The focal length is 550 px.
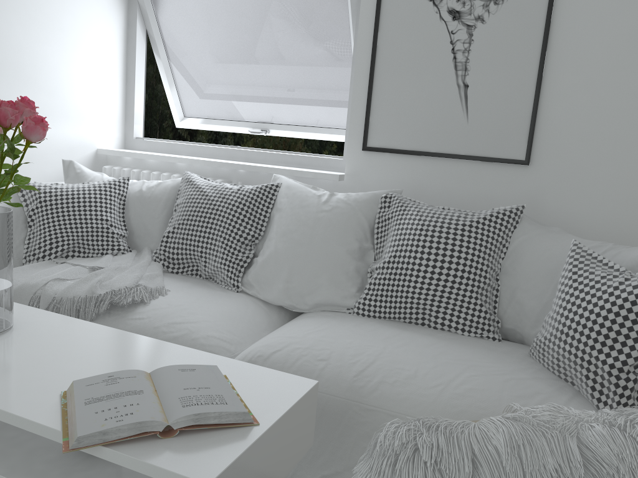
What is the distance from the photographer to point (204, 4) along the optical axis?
2958 millimetres

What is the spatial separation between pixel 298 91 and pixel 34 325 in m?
2.02

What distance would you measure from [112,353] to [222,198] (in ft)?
3.59

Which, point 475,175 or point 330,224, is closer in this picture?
point 330,224

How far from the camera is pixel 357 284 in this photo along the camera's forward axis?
6.65ft

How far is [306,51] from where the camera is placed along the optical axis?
290 centimetres

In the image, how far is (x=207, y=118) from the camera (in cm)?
343

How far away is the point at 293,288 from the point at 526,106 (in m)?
1.19

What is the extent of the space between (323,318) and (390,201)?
542mm

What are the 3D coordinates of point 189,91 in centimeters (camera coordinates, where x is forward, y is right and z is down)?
(336, -79, -90)

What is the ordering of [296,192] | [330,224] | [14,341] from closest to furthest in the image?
[14,341] < [330,224] < [296,192]

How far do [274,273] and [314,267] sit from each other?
0.17 metres

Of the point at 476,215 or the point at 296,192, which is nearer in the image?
the point at 476,215

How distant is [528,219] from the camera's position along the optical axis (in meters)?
1.97

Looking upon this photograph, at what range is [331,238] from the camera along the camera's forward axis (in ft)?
6.82

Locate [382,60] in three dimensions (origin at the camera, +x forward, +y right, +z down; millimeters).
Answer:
(2438, 279, -790)

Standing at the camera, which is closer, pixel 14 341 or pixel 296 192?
pixel 14 341

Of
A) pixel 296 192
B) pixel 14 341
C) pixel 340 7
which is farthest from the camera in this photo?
pixel 340 7

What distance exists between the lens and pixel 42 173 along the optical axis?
2729 mm

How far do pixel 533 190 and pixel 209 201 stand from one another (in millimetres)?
1345

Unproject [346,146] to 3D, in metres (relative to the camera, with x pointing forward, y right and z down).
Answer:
(2.70, 0.14, -0.45)

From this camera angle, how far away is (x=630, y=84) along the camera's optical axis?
2096 millimetres

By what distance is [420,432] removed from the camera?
0.78 metres
